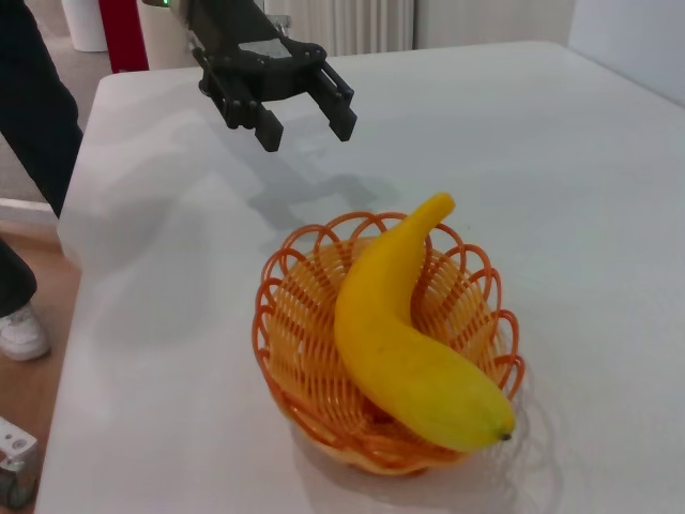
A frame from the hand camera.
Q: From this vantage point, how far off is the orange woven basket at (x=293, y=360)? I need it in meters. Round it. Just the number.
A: 0.32
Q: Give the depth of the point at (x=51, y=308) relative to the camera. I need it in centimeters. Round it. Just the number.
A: 158
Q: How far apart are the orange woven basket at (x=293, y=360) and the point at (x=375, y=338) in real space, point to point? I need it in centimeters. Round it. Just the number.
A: 7
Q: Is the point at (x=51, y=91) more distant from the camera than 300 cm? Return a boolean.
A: False
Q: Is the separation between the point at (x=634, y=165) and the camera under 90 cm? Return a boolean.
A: True
